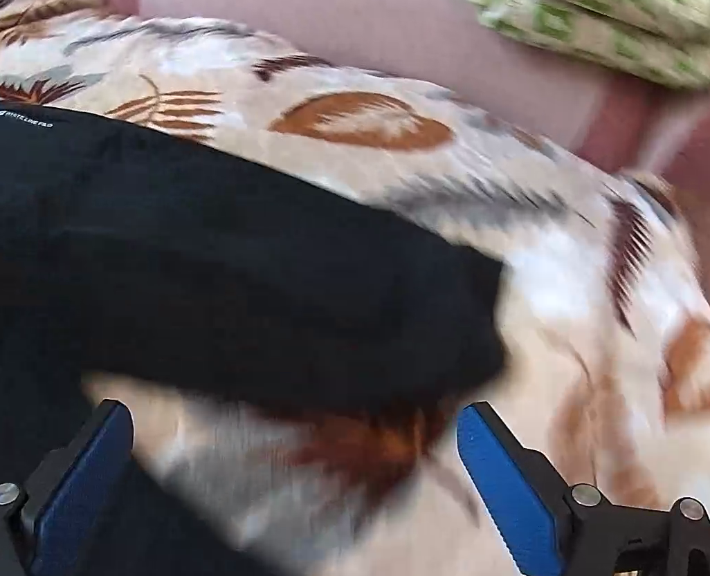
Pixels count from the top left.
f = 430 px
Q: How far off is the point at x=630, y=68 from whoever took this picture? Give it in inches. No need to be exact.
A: 14 inches, roughly.
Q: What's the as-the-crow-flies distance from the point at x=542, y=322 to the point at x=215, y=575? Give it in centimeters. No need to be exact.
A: It comes to 22 centimeters.
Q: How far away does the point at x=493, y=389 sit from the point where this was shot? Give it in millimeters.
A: I'd estimate 216 millimeters.
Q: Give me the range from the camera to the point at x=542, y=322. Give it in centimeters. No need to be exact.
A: I'd estimate 24 centimeters.
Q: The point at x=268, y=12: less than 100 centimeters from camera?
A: yes
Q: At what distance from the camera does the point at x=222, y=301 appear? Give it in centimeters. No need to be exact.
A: Approximately 20 centimeters.
